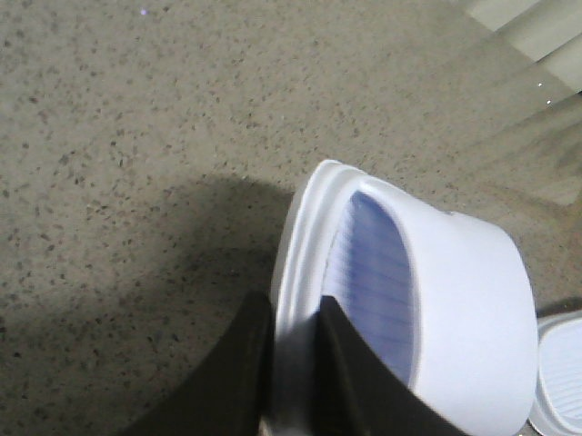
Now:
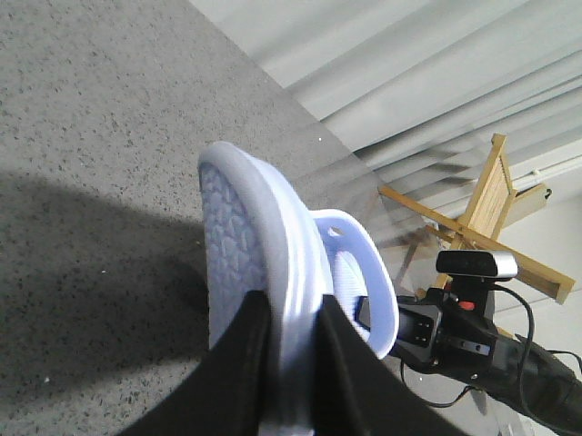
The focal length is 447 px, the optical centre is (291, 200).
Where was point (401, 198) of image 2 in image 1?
out of view
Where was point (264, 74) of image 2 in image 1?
[469, 21]
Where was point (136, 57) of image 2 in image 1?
[348, 37]
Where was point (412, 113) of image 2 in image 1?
out of view
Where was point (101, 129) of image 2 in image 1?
[329, 122]
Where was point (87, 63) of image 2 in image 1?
[309, 55]
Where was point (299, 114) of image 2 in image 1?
[512, 59]
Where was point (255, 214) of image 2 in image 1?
moved
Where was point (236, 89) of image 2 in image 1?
[444, 46]
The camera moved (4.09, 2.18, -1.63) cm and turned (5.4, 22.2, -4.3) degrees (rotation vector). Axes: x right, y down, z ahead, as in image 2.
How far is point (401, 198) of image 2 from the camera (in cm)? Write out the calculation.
Same point in image 1: out of view, so can't triangulate
Depth ~ 110.2 cm
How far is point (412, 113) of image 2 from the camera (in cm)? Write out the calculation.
Same point in image 1: out of view, so can't triangulate
Depth ~ 86.1 cm
